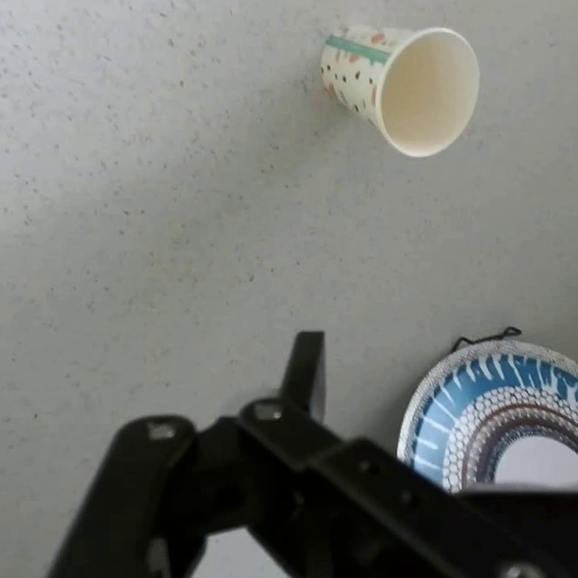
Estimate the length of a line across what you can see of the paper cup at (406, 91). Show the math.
Actual span: about 12.1 cm
Endpoints: (327, 89), (478, 94)
Apparent span = sqrt((478 - 327)^2 + (94 - 89)^2) = 151 px
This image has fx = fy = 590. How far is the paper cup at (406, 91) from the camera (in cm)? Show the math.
Distance from the camera = focal length * actual span / apparent span = 590 * 12.1 / 151 = 47.3 cm
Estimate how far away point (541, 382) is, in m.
0.80
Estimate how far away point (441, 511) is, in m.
0.08
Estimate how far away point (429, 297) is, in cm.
68.5
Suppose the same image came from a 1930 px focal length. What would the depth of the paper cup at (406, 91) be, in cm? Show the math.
Distance from the camera = focal length * actual span / apparent span = 1930 * 12.1 / 151 = 154.7 cm
